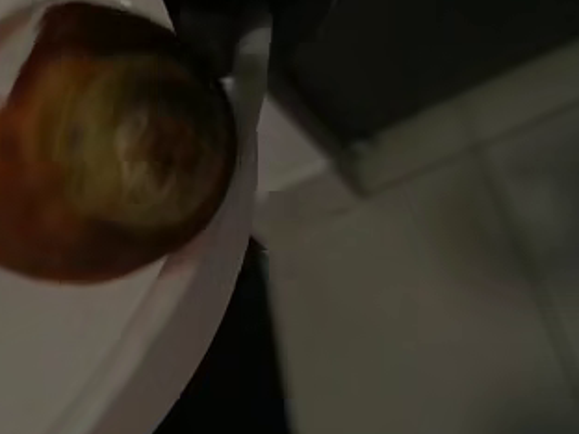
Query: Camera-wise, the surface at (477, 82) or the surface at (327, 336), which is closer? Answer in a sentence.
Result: The surface at (327, 336) is closer to the camera.
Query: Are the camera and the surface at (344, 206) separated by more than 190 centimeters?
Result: No.
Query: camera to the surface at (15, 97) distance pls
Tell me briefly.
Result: About 8.3 centimeters from the camera.
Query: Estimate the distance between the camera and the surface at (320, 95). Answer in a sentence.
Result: The camera is 97.2 centimeters from the surface at (320, 95).
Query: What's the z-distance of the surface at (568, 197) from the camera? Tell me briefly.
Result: 94.9 centimeters, roughly.
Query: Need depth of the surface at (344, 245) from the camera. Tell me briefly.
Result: Roughly 90.9 centimeters.
